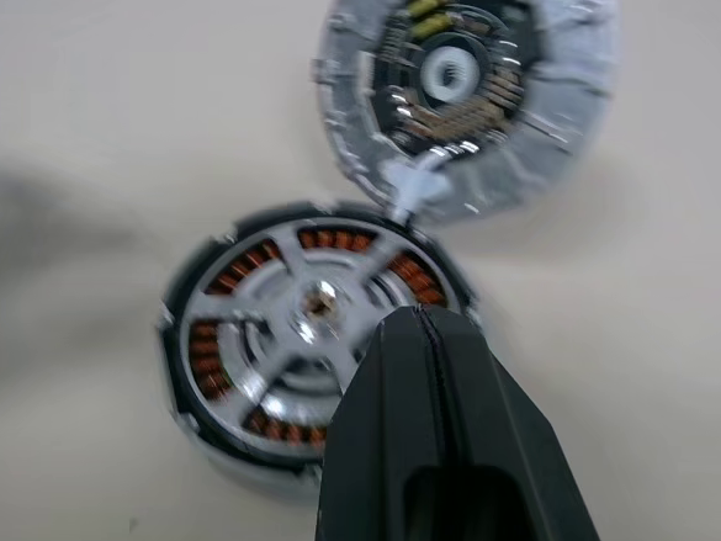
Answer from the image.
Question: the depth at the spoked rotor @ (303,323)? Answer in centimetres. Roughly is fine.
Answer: Approx. 14 centimetres.

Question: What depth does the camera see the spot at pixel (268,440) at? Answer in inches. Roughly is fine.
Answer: Approx. 5 inches.

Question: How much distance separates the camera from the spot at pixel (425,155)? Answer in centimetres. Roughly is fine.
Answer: Approx. 16 centimetres.

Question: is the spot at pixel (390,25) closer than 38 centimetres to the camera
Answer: Yes.

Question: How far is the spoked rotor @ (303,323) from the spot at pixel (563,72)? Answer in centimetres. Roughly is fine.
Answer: Approx. 10 centimetres.

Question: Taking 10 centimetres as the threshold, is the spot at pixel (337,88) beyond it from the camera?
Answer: Yes.

